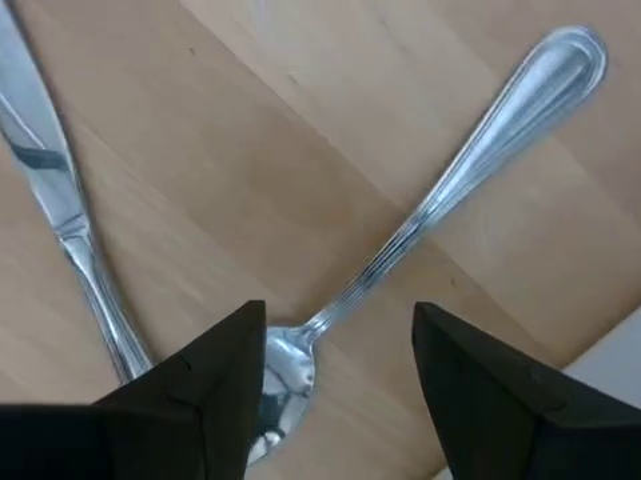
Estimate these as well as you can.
If I'm looking through this camera, how far away is the surface at (283, 314)? 5.7 inches
what is the distance from camera to the surface at (126, 172) minus the distance to the surface at (589, 391) 2.7 inches
distance from camera to the surface at (423, 383)? 3.9 inches
Estimate the camera's range to the surface at (317, 96). 5.0 inches
Work out how far the surface at (504, 202) is from the camera's viewpoint. 5.3 inches
need distance the surface at (504, 202) to the surface at (317, 96) 2.6 inches
